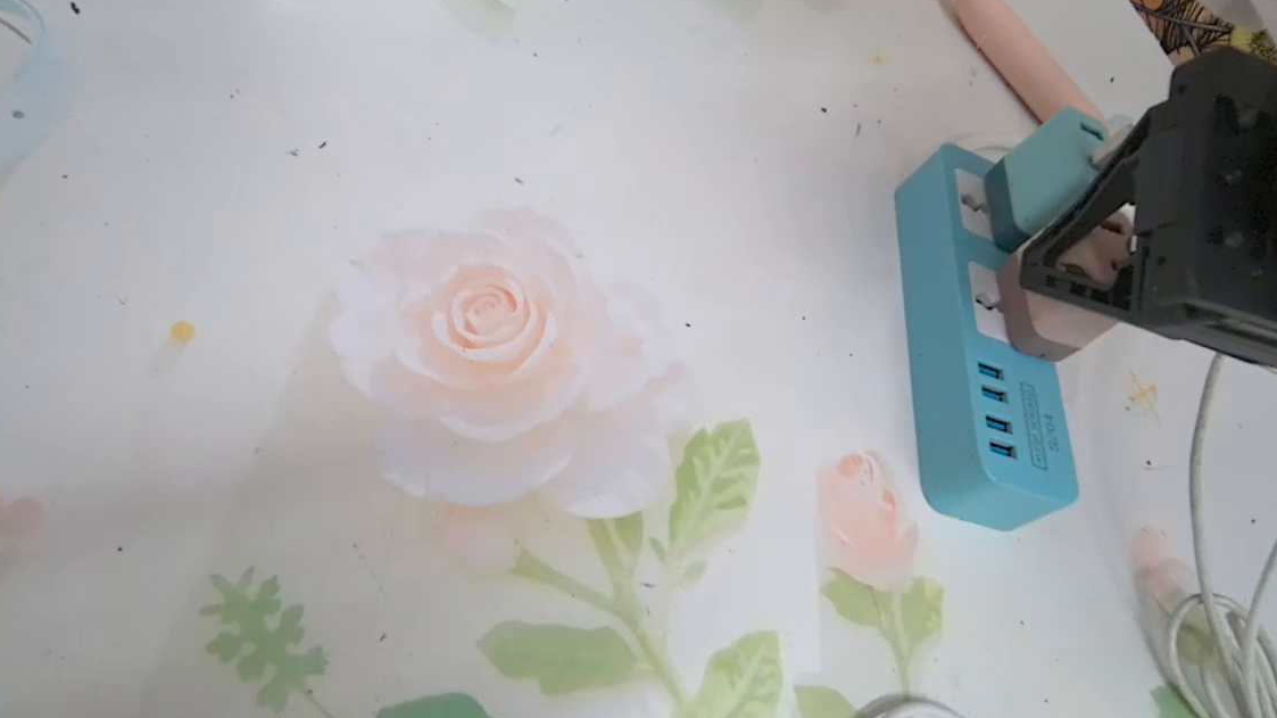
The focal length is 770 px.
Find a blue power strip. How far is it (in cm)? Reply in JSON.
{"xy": [993, 440], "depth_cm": 28.7}
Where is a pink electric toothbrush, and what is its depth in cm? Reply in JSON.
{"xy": [993, 24], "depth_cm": 45.4}
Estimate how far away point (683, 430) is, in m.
0.272
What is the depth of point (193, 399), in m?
0.212
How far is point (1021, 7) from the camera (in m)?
0.515
